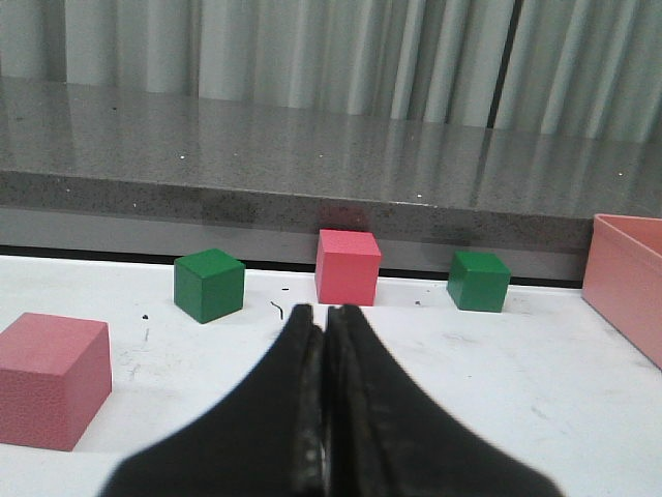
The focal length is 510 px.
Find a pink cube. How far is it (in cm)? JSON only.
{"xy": [54, 356], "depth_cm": 31.6}
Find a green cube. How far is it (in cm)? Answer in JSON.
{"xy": [210, 274], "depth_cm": 45.7}
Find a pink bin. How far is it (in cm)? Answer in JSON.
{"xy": [624, 268], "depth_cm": 53.3}
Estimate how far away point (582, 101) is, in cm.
121.4
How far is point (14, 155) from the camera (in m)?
0.56
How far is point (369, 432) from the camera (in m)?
0.07
